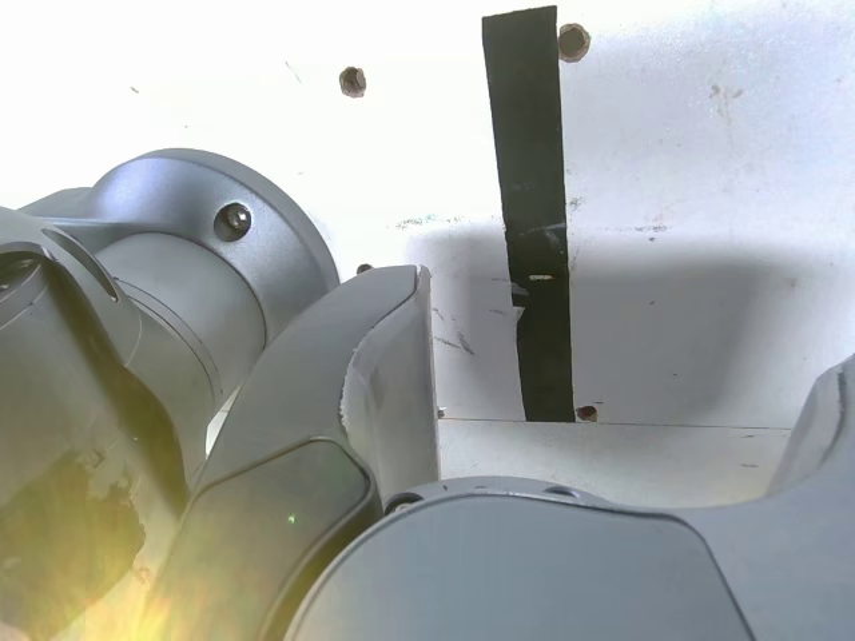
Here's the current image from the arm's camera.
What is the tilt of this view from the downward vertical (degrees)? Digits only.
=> 36
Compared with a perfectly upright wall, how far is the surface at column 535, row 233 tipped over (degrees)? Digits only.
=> 90
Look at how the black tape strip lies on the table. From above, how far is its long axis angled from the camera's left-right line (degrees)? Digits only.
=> 80
